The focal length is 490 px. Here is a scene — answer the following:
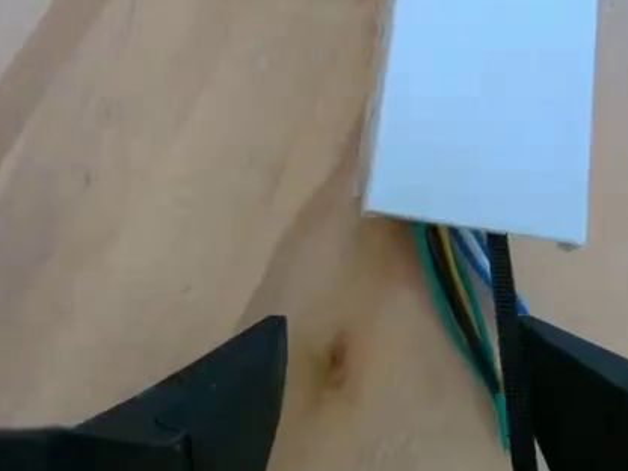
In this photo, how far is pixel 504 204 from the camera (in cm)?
10.2

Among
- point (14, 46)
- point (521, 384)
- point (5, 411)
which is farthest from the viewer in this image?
point (14, 46)

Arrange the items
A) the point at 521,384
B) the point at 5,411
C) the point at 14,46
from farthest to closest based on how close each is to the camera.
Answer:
the point at 14,46, the point at 5,411, the point at 521,384

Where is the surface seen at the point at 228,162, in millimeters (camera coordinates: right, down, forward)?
(-27, -23, 157)

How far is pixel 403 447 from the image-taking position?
142 mm

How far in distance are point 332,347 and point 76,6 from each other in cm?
13.8

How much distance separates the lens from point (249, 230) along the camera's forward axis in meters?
0.153

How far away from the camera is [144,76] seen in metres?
0.161

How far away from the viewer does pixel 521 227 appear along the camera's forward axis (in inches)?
3.99

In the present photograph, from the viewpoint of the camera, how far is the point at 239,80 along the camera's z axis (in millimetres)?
163

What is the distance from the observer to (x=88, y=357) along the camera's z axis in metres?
0.143

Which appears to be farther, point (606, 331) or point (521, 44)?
point (606, 331)

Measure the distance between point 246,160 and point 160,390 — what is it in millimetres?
99

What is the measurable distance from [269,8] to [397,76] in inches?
3.24

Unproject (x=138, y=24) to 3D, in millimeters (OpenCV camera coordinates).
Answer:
(-57, -69, 165)

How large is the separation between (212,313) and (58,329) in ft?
0.144

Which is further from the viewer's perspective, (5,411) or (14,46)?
(14,46)

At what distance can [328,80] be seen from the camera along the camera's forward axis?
0.540 ft

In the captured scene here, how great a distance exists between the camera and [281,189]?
156 millimetres

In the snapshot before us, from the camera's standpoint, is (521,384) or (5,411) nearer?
(521,384)

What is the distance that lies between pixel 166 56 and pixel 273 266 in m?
0.077

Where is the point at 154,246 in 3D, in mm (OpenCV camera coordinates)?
(-48, 4, 150)

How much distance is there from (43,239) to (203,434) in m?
0.111
